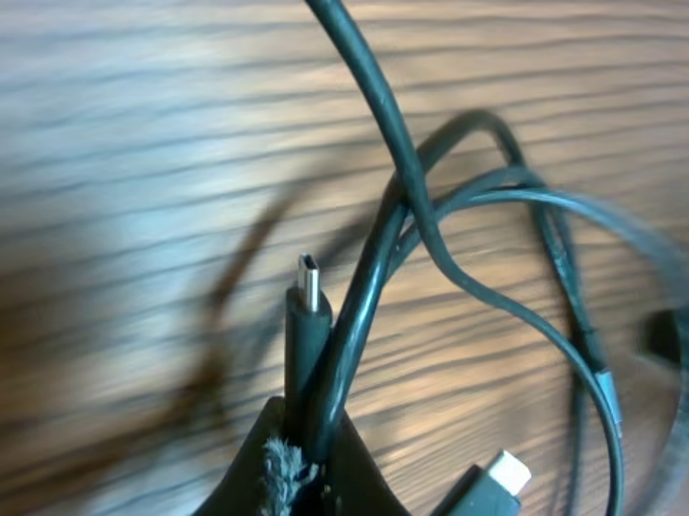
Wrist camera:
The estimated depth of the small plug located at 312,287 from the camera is 9 centimeters.
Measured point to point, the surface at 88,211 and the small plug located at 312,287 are 5 centimeters apart.
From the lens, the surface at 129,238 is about 9 centimeters away.
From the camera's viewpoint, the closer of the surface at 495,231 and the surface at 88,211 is the surface at 88,211.
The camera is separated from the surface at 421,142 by 14 centimeters.
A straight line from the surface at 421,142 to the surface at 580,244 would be 9 centimeters long.
